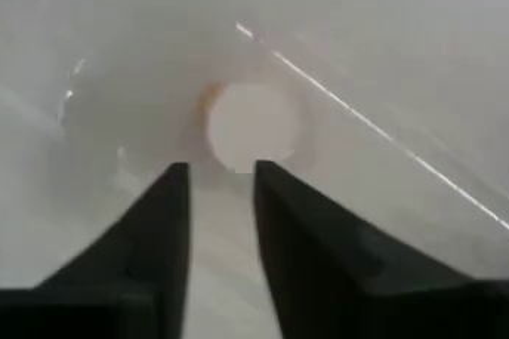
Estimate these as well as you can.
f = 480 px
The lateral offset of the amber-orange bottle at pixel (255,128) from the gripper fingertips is 1 cm to the right.
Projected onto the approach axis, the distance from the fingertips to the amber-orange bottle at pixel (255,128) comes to 3 cm.
